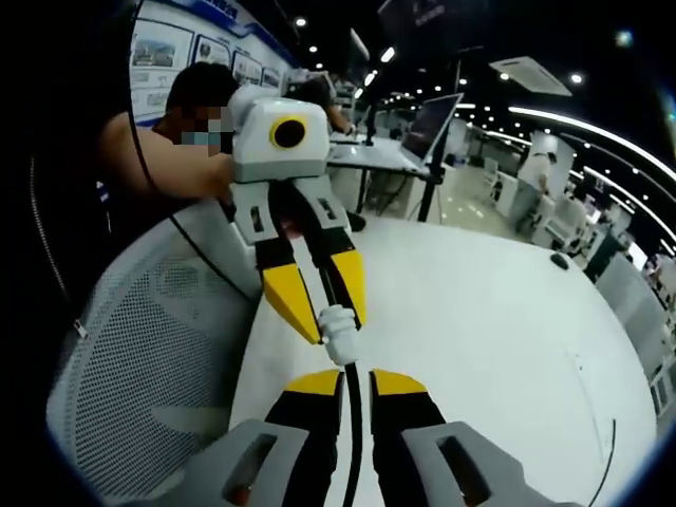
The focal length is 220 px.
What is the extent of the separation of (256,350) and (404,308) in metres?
0.221

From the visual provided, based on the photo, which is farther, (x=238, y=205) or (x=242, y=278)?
(x=242, y=278)

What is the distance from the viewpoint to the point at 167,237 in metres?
0.186

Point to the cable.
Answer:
[355,423]

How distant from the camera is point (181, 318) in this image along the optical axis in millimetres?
182

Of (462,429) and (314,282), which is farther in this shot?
(314,282)

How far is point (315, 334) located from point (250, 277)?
0.774 feet

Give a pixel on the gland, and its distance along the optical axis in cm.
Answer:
(338, 323), 11.8 cm

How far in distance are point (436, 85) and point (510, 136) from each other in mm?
2232

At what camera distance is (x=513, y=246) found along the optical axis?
60.4cm

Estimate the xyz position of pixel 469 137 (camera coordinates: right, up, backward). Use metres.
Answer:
(3.039, 3.074, -4.318)

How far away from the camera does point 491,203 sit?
3.604 metres

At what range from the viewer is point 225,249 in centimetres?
27.1

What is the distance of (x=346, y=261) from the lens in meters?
0.147

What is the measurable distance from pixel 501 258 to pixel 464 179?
5178 mm

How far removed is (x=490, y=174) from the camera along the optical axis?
11.577 feet

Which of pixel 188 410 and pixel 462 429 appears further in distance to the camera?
pixel 188 410

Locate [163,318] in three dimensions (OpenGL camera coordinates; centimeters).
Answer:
(-18.5, -5.7, -16.1)

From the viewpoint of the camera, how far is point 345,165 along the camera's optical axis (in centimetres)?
50.5
